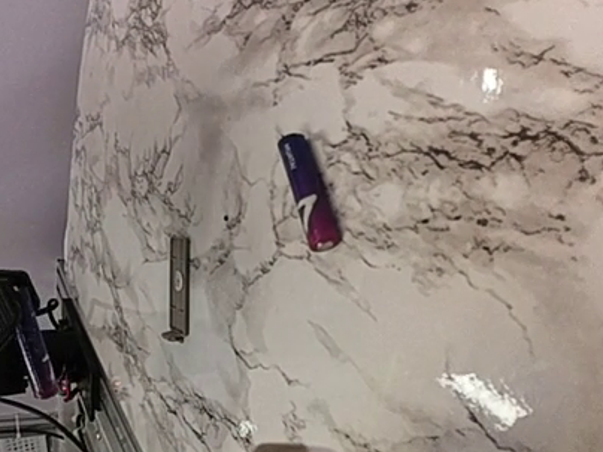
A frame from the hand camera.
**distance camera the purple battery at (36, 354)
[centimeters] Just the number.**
16.1

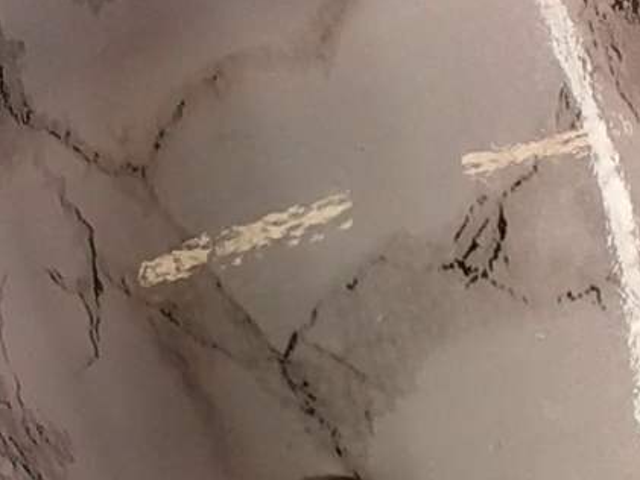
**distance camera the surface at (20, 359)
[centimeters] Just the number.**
9.6

